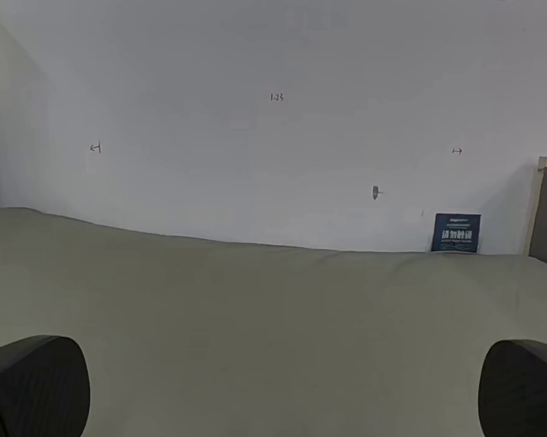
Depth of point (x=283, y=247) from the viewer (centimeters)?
Approximately 110.9 cm.
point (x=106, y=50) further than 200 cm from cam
no
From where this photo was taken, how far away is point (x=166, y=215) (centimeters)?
Roughly 117.5 cm from the viewpoint.
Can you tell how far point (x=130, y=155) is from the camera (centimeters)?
Estimated at 113.3 cm.
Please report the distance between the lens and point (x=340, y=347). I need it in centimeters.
That's 59.8 cm.
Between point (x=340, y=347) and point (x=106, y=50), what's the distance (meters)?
Close to 1.157 m.
